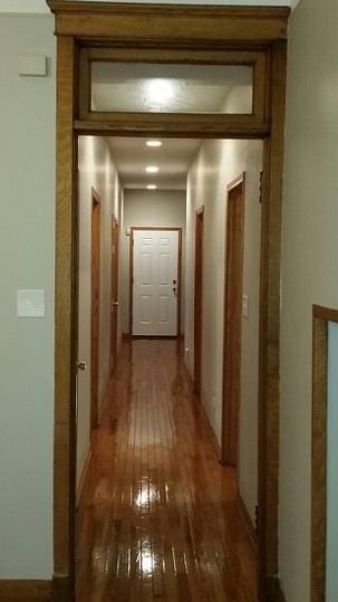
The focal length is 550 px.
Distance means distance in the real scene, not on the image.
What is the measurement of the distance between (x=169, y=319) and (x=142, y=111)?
745cm

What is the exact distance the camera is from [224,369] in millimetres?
4002

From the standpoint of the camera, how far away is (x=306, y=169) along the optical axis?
200 centimetres

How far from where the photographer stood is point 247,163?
3175 mm

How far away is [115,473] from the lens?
12.5ft

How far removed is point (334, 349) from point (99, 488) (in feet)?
7.28

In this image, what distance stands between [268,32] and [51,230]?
1.22m

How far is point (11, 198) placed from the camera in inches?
89.6

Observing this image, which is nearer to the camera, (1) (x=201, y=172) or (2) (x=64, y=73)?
(2) (x=64, y=73)

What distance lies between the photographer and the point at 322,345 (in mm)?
1893

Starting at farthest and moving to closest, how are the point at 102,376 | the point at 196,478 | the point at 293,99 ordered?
the point at 102,376
the point at 196,478
the point at 293,99

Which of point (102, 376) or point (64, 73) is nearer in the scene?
point (64, 73)

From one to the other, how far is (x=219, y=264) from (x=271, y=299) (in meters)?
1.99

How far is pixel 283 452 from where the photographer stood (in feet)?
7.59

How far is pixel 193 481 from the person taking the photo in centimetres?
367

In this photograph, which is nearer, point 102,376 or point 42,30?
point 42,30

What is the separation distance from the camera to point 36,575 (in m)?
2.36

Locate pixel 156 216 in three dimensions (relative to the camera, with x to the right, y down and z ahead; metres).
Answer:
(-0.22, -1.49, 9.53)

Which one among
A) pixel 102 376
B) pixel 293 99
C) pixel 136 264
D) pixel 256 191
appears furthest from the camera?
pixel 136 264

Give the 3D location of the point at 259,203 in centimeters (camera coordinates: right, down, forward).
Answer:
(46, -49, 276)

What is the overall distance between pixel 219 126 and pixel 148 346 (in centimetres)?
678

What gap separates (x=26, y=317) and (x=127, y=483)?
1769mm

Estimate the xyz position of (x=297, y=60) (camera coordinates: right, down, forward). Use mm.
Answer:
(505, -945, 2130)
